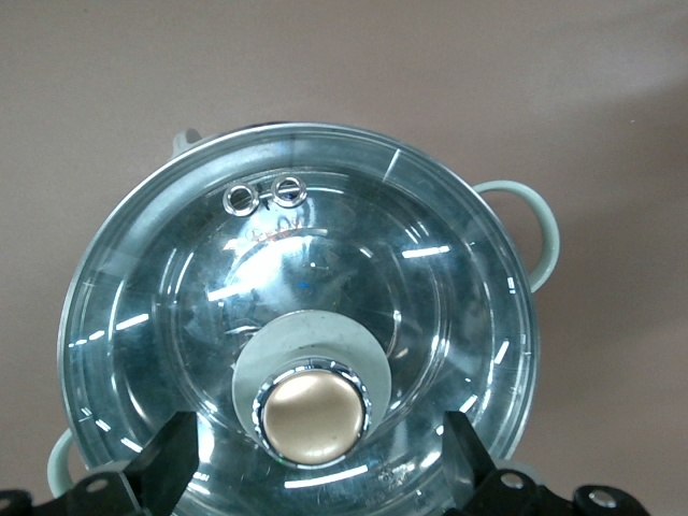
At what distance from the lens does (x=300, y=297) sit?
236 mm

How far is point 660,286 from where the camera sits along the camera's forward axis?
37.7 centimetres

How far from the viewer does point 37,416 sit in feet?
1.095

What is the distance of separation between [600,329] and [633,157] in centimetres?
15.5

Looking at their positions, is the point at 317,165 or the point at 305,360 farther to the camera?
the point at 317,165

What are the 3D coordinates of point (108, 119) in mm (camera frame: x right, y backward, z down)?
(-182, -314, -109)

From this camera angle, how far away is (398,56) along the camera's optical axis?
0.332 m

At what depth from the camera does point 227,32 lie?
0.317m

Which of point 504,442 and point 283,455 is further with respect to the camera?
point 504,442

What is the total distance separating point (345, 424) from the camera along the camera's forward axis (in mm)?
160

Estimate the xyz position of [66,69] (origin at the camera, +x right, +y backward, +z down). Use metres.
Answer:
(-0.210, -0.308, -0.144)

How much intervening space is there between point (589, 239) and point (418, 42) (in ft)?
0.733

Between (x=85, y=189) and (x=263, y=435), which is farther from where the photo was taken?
(x=85, y=189)

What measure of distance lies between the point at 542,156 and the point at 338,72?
18.5 cm

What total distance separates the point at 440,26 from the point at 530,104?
0.099m

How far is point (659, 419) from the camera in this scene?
39.1cm

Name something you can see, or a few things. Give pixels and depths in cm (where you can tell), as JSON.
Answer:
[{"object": "knob", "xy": [312, 418], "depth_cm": 15.9}, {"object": "glass lid", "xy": [194, 302]}]

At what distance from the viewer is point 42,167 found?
313mm
